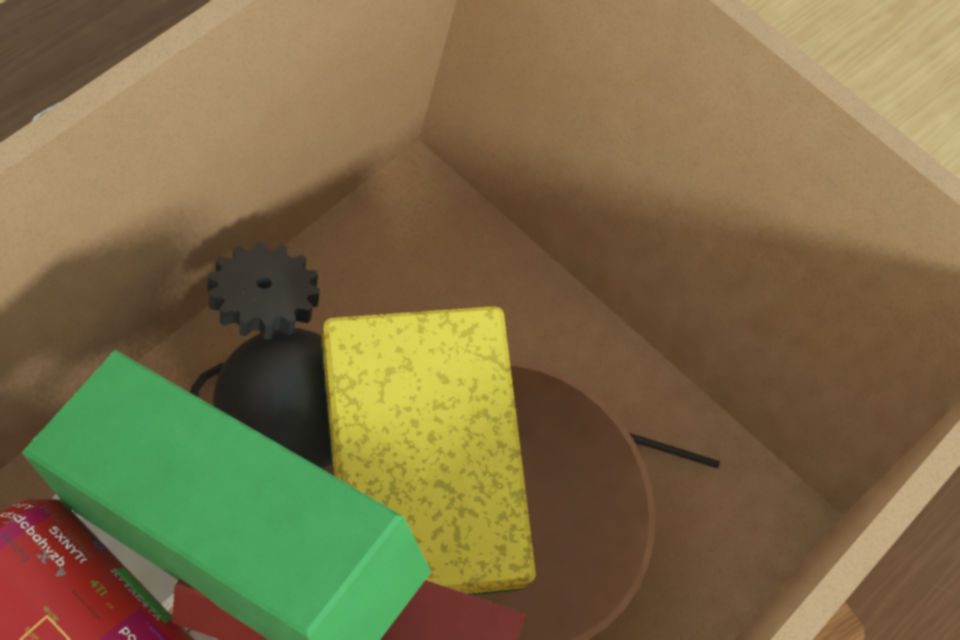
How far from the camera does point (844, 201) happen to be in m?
0.652

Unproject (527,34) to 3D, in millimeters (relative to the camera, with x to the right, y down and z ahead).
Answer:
(21, -125, 728)

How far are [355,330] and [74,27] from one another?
28.4 centimetres

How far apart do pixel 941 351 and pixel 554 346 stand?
0.201 m

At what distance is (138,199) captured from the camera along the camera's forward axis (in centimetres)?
63.6

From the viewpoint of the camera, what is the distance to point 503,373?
0.662 meters

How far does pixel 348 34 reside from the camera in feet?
2.234

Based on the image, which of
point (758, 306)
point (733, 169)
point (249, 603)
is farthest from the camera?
point (758, 306)

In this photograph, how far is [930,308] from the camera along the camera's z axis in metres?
0.656

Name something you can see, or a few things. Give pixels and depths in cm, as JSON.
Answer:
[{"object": "sponge", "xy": [434, 437], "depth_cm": 65.1}, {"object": "block", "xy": [228, 509], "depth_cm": 51.3}]

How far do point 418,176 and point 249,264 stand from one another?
0.515ft

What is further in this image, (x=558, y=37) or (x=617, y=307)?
(x=617, y=307)

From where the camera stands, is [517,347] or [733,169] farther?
[517,347]

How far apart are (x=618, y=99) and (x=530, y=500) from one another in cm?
18.5

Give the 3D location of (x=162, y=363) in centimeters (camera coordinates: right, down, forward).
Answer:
(-14.5, 2.0, 75.8)

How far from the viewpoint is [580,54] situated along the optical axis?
71.1 centimetres

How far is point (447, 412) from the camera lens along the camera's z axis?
655 millimetres

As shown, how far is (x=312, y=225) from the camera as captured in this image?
31.82 inches
